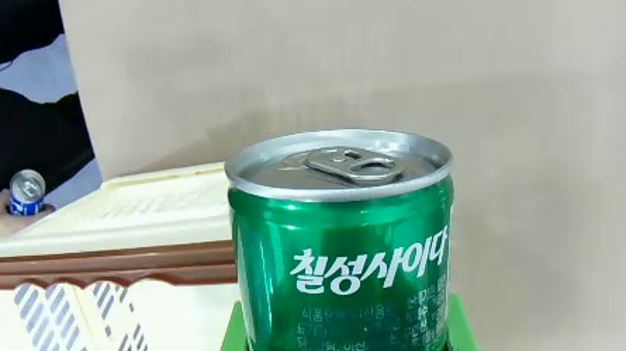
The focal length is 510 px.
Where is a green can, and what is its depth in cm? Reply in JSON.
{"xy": [342, 211], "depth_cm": 9.7}
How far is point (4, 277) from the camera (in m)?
0.224
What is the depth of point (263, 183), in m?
0.102
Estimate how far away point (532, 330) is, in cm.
40.8
